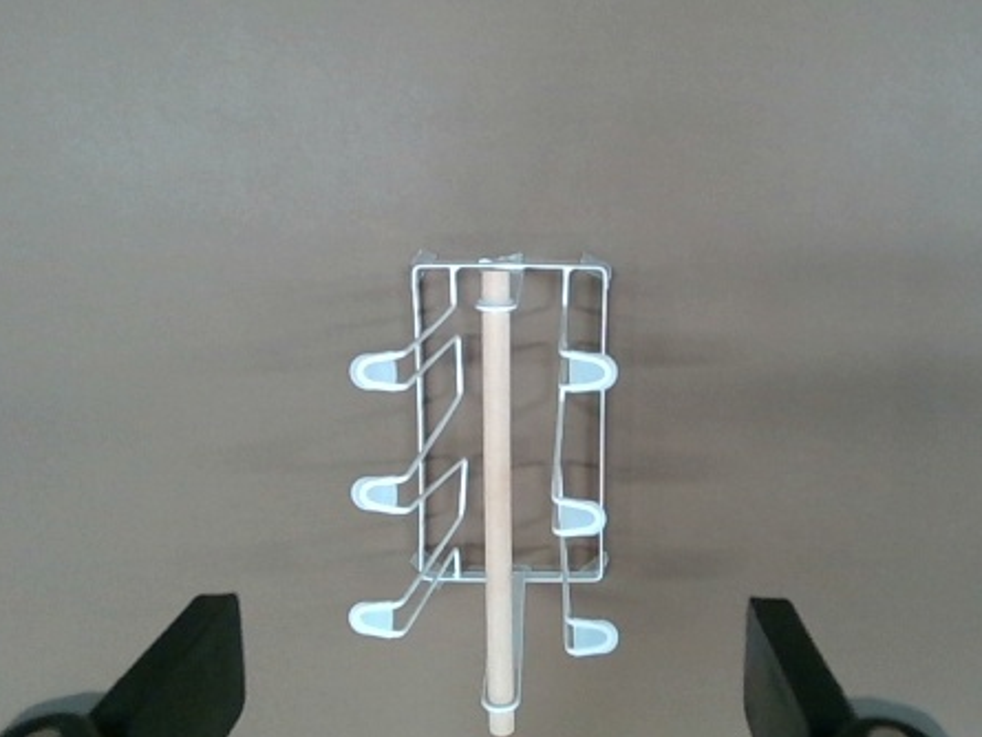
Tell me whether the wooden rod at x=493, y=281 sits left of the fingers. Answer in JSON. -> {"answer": true}
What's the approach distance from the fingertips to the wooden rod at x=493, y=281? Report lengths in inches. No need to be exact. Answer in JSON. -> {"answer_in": 10}
